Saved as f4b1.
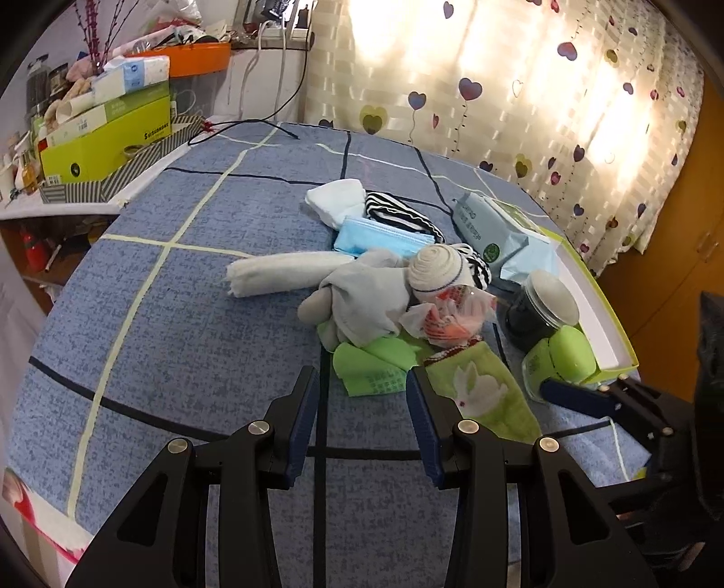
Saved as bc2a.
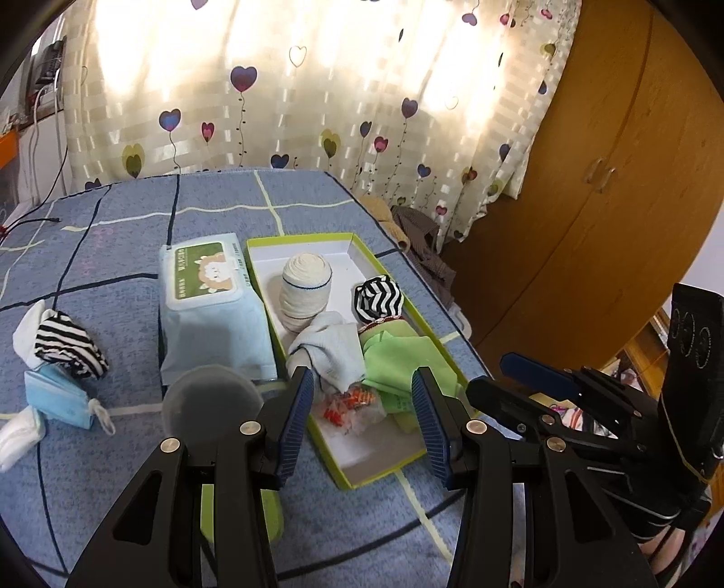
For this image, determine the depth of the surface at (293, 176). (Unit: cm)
~53.5 centimeters

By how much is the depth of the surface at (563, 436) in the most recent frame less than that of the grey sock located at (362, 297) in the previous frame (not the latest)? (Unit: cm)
8.8 centimeters

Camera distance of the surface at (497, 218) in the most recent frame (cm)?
~90.5 centimeters

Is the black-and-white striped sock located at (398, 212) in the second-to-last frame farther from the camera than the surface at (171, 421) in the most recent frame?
Yes

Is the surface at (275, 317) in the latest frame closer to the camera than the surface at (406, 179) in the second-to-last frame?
Yes

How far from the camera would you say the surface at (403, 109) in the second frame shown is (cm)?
~65.1 centimeters

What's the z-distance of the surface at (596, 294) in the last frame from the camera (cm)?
~64.5 centimeters

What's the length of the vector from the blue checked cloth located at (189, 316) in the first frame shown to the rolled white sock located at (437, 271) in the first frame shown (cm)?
~18.3 centimeters

